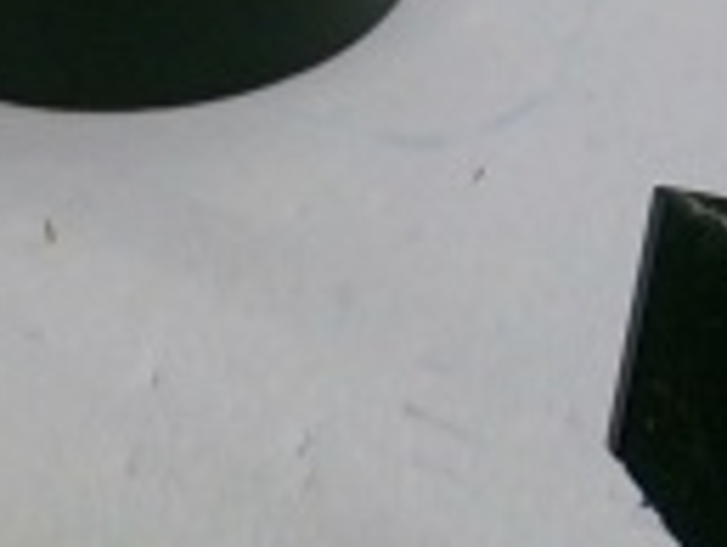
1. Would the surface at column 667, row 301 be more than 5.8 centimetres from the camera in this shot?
Yes
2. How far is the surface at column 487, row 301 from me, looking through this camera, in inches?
About 9.1 inches from the camera.
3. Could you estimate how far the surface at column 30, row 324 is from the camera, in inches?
8.4 inches from the camera.
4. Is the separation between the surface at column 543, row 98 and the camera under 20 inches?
Yes
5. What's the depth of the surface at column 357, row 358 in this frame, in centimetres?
21.8 centimetres from the camera.
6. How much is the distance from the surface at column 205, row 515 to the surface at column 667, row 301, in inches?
Around 3.9 inches, point to point.
